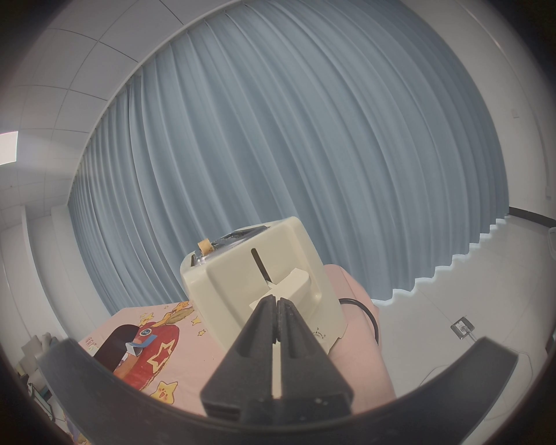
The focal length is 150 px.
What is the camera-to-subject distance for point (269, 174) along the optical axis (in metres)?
0.787

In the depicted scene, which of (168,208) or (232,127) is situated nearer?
(232,127)

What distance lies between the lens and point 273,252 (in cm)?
12.0

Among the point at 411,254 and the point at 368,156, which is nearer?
the point at 368,156

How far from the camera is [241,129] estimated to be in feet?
2.586

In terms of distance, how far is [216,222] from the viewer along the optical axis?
0.865 m

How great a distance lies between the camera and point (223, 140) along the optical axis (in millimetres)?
747

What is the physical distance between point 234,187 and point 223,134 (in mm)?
312

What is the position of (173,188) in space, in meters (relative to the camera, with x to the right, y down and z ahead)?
(-0.723, -0.233, 0.895)

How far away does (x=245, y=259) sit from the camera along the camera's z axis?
0.108 meters

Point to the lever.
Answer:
(296,280)

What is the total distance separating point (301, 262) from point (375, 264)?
0.919 metres

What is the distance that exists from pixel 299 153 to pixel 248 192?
34.6cm

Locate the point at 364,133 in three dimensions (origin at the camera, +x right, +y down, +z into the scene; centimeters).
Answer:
(45.4, -46.7, 65.8)

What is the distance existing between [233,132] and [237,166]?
0.219m

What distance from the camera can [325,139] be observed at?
2.305ft

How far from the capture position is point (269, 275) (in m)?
0.116

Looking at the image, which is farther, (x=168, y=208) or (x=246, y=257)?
(x=168, y=208)
